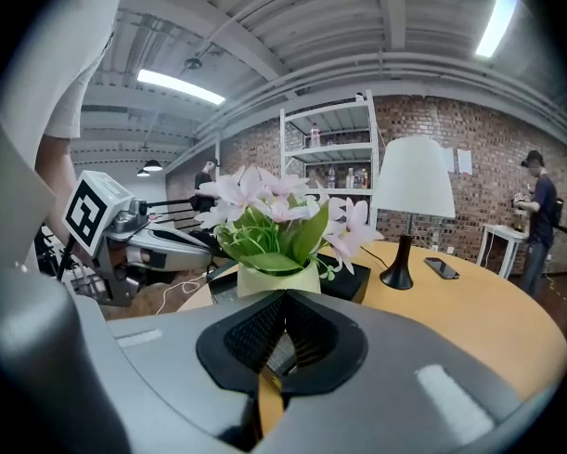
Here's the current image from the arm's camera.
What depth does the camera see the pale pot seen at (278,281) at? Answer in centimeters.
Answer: The camera is 15.1 centimeters from the pale pot seen at (278,281).
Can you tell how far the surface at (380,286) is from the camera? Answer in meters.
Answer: It's 0.310 meters away.
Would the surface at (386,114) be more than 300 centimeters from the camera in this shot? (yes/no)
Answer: No.
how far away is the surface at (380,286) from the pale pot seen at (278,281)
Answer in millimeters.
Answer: Around 319 millimeters.
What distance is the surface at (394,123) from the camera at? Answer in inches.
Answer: I'd say 46.6 inches.
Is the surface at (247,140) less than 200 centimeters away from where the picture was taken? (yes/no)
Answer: No.
